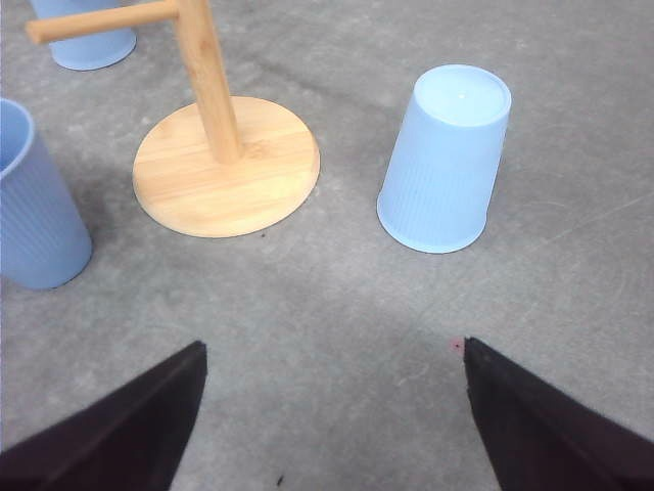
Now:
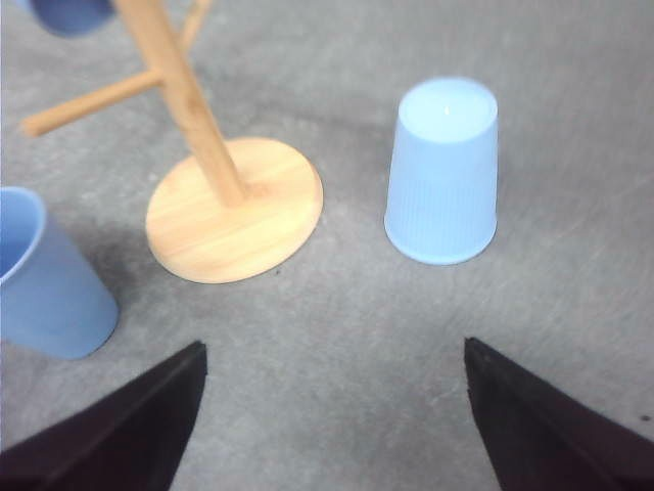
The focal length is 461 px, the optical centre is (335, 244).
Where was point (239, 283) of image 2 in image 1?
[222, 240]
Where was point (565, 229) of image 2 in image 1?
[551, 236]
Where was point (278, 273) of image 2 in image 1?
[263, 236]
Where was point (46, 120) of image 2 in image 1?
[53, 29]
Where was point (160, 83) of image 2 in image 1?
[176, 15]
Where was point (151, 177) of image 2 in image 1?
[144, 120]
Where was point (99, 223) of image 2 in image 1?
[83, 158]
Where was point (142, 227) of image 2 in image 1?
[128, 169]
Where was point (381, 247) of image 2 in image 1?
[370, 226]
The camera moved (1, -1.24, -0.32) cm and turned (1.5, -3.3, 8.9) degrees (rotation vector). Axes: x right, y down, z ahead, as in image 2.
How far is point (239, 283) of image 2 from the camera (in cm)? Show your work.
In image 1: (222, 240)
Lens distortion: small
Without the rotation = (222, 240) rotated by (-1.5, 3.3, -8.9) degrees = (251, 267)
Parallax in y = 267 - 283 = -16 px
Pixels from centre = 267 - 244 = 23 px
Depth = (focal length * move down - pixels from centre * move ahead) / parallax = (461 * (-1.24) - 23 * (-0.32)) / (-16) = (-571.64 - (-7.36)) / (-16) = -564.28 / (-16) = 35.3 cm
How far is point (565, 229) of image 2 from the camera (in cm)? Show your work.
In image 1: (551, 236)
Lens distortion: small
Without the rotation = (551, 236) rotated by (-1.5, 3.3, -8.9) degrees = (581, 212)
Parallax in y = 212 - 229 = -17 px
Pixels from centre = 212 - 244 = -32 px
Depth = (focal length * move down - pixels from centre * move ahead) / parallax = (461 * (-1.24) - (-32) * (-0.32)) / (-17) = (-571.64 - 10.24) / (-17) = -581.88 / (-17) = 34.2 cm
